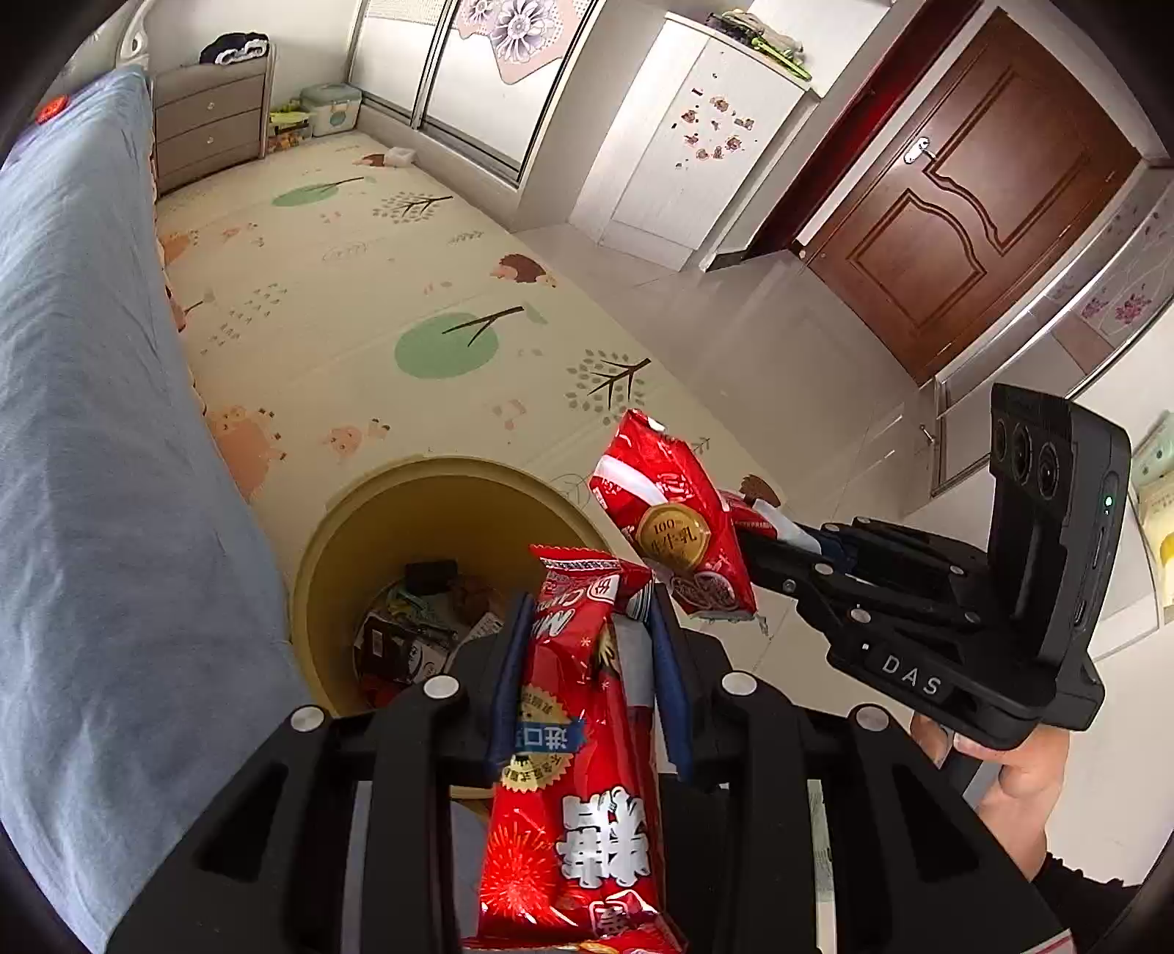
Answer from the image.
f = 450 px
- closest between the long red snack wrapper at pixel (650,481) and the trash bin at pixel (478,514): the long red snack wrapper
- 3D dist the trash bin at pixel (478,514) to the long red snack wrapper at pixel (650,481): 34.9 centimetres
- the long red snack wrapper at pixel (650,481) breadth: 3.1 centimetres
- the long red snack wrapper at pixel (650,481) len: 6.9 centimetres
